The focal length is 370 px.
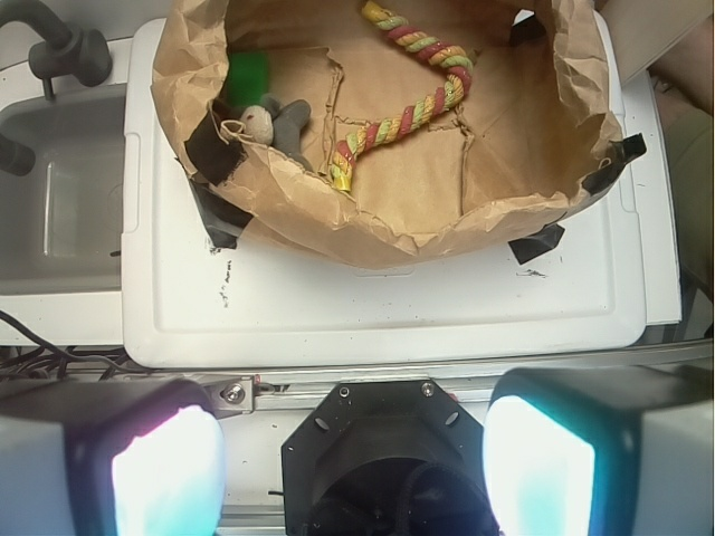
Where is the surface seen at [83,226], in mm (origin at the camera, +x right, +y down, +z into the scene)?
(-251, -46, 348)

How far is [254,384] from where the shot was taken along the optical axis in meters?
0.282

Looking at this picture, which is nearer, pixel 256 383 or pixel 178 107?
pixel 178 107

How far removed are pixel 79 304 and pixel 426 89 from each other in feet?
1.114

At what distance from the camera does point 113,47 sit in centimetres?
31.6

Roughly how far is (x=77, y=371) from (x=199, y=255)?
145 mm

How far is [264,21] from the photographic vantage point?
28.3cm

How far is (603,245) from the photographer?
285mm

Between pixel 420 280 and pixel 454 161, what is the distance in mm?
100

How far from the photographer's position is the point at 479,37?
0.292 metres

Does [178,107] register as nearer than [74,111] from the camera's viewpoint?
Yes

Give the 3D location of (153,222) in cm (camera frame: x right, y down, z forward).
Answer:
(-15.1, -4.1, 29.4)

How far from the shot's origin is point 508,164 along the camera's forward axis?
29.0 cm

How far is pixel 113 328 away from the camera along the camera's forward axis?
0.297m

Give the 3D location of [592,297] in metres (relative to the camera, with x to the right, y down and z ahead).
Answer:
(0.201, 0.019, 0.282)

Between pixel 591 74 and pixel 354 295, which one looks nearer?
pixel 591 74

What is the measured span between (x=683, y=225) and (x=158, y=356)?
446mm

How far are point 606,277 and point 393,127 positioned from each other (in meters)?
0.206

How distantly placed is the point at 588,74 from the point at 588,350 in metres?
0.202

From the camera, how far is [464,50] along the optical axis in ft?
0.960

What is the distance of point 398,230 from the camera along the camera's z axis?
0.290 m
